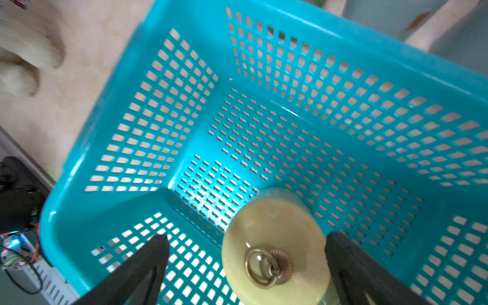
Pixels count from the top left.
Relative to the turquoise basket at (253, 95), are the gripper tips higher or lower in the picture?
Lower.
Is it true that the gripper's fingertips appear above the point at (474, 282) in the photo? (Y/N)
Y.
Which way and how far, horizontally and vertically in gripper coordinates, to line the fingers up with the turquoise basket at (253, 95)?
Right: 0.9cm, up: 4.6cm.
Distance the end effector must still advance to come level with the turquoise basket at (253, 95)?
17.6cm.
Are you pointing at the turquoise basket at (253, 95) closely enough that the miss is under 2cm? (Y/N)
N
